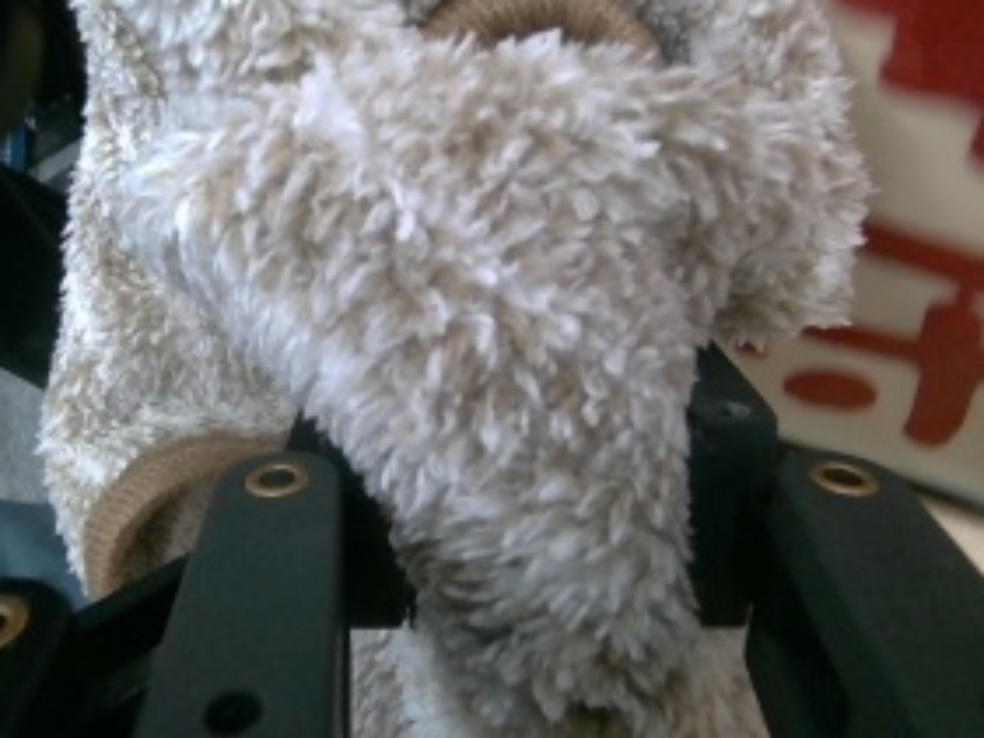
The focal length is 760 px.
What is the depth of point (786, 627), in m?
0.071
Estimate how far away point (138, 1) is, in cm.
8.2
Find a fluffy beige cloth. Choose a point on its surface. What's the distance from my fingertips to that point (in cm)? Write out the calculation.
Where the fingertips would meet: at (512, 376), depth ≈ 11.2 cm
Fluffy beige cloth: at (421, 239), depth ≈ 7.4 cm
Ahead = object depth - fingertip depth = 7.4 - 11.2 = -3.8 cm
Right of the fingertips ≈ -1.2 cm
Down from the fingertips ≈ -1.6 cm
Distance = √(ahead² + right² + down²) = √((-3.8)² + (-1.2)² + (-1.6)²) = 4.3 cm
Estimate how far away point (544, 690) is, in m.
0.076
